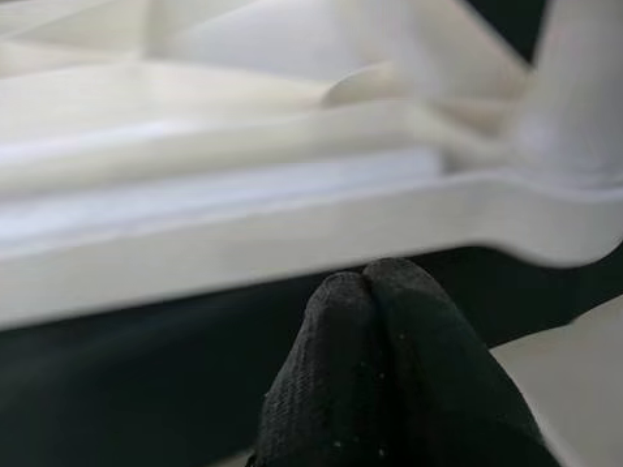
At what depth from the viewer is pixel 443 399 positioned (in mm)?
62

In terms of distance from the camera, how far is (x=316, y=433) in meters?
0.061

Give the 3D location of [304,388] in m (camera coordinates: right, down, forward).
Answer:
(-0.001, 0.019, 0.068)

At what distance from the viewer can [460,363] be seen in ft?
0.219

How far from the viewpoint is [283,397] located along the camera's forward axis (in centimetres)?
6.9

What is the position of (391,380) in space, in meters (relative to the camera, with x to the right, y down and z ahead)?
(0.011, 0.019, 0.070)

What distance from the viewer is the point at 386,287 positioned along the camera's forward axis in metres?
0.085

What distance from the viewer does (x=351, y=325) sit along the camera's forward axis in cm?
7.6

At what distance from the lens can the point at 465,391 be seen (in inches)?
2.47

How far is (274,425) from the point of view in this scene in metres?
0.066

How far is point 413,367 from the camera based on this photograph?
68 mm

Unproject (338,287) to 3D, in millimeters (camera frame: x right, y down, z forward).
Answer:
(5, 9, 87)
